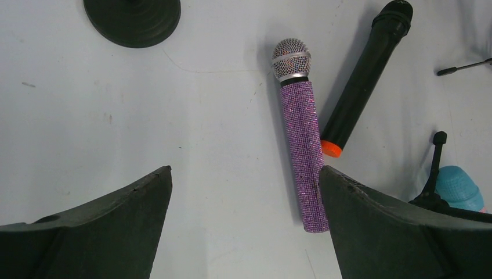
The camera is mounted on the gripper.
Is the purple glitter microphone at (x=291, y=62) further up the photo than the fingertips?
Yes.
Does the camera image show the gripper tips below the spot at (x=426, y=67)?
Yes.
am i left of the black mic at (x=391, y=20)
Yes
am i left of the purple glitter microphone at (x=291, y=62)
Yes
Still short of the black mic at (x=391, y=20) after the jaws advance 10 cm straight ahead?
Yes
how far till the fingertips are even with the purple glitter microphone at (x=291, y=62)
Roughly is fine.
0.18 m or so.
